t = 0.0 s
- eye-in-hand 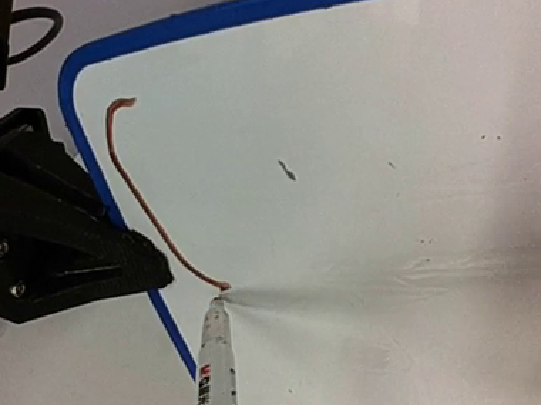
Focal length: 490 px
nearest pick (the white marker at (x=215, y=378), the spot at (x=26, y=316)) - the white marker at (x=215, y=378)
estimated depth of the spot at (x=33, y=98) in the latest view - 51.0 cm
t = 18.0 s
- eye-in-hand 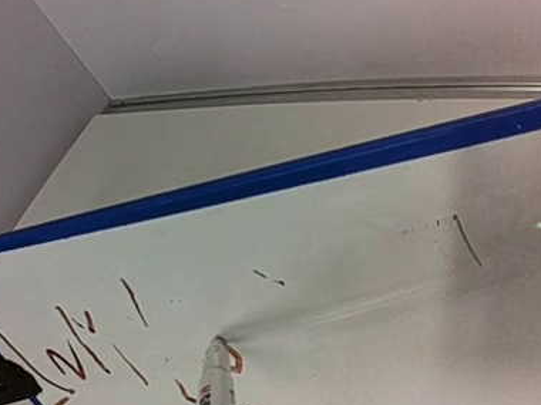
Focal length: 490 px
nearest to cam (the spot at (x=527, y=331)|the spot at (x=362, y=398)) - the spot at (x=527, y=331)
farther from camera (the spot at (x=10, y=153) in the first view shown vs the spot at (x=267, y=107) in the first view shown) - the spot at (x=10, y=153) in the first view shown
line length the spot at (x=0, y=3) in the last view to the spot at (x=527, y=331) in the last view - 69.9 cm
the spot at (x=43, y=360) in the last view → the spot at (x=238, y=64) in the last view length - 44.8 cm
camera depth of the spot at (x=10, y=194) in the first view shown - 15.6 cm
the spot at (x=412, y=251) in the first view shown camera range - 12.0 cm
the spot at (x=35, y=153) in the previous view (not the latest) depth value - 17.6 cm
